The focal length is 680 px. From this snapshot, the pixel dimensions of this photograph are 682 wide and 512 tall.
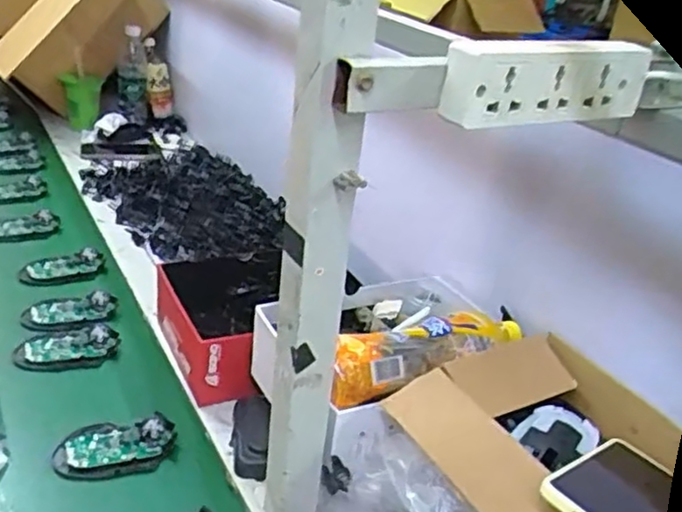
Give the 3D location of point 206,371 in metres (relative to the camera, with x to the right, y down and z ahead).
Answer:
(-0.150, 0.128, 0.758)

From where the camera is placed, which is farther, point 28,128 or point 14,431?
point 28,128

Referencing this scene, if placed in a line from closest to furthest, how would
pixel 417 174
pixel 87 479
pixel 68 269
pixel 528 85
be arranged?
pixel 528 85, pixel 87 479, pixel 417 174, pixel 68 269

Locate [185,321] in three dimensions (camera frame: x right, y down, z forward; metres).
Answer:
(-0.177, 0.074, 0.778)

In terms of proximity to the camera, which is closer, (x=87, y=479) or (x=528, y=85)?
(x=528, y=85)

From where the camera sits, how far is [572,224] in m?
0.70

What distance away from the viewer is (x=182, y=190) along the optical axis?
1.19 m

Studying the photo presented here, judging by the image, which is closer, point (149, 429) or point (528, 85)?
point (528, 85)

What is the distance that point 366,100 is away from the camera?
0.44 metres

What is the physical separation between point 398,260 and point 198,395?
293 mm

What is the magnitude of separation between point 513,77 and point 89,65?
4.468 ft

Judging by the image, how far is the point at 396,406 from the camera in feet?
1.89

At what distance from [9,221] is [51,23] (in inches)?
24.95

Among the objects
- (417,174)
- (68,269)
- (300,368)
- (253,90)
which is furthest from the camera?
(253,90)

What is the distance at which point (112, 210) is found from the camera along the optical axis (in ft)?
3.84

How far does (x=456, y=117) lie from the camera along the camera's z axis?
442 mm

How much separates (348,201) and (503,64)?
13.4 cm

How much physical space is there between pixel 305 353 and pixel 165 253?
0.60 m

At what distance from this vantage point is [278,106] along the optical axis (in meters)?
1.17

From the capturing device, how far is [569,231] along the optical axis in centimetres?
70.8

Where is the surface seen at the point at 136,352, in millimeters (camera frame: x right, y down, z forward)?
(-254, 119, 846)

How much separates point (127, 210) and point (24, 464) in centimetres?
58.3

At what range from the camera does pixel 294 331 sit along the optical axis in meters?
0.53
